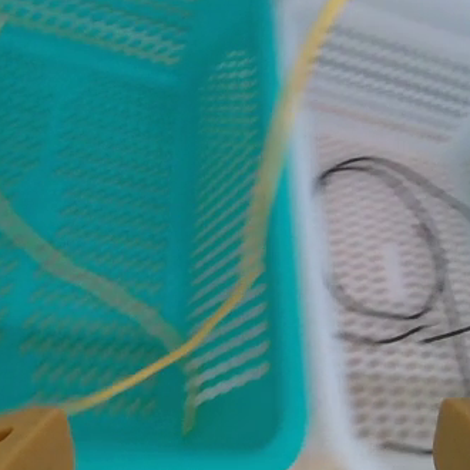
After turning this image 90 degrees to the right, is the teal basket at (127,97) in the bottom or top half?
top
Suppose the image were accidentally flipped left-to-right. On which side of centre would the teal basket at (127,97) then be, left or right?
right
